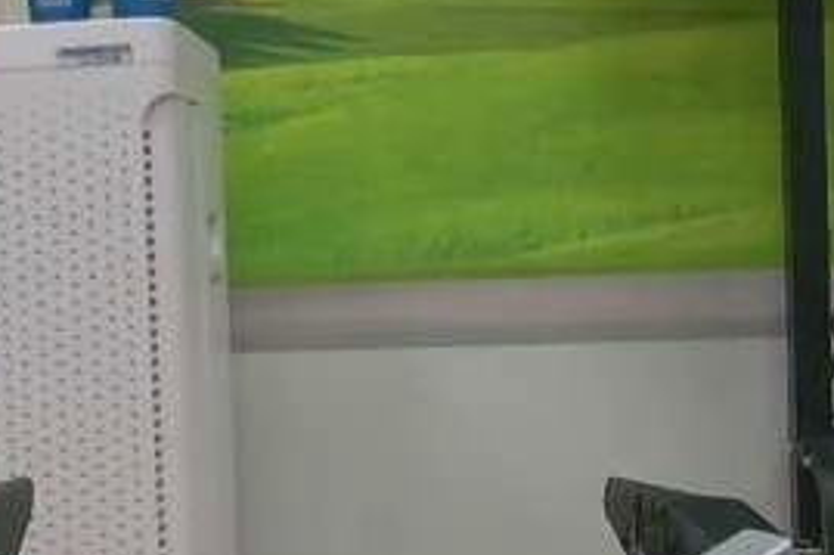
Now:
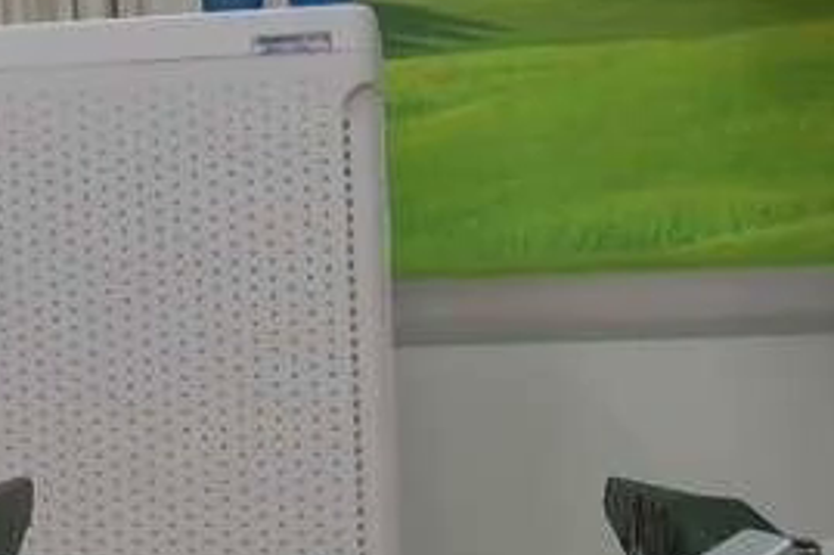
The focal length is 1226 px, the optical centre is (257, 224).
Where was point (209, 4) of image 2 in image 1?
[35, 16]
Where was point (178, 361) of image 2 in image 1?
out of view
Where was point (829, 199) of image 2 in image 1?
[672, 208]
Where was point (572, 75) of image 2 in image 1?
[422, 85]
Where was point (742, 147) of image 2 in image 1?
[588, 156]
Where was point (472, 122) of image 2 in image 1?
[326, 131]
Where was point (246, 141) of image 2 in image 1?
[50, 150]
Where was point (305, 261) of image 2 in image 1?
[106, 268]
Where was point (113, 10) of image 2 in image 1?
out of view
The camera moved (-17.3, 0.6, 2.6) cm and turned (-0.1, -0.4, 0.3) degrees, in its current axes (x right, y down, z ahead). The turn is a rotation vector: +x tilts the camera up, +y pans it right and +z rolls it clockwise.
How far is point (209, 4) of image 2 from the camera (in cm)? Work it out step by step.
In image 1: (35, 16)
Lens distortion: small
Corrected for the turn = (35, 16) rotated by (0.1, 0.4, -0.3) degrees = (43, 15)
Parallax in x = 43 - 209 = -166 px
Pixels from centre = 43 - 257 = -214 px
Depth = (focal length * move right - pixels from centre * move ahead) / parallax = (1226 * (-17.3) - (-214) * 2.6) / (-166) = (-21209.8 - (-556.4)) / (-166) = -20653.4 / (-166) = 124.4 cm
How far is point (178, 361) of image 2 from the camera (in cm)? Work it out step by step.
In image 1: out of view, so can't triangulate
Estimated depth ~ 111.4 cm
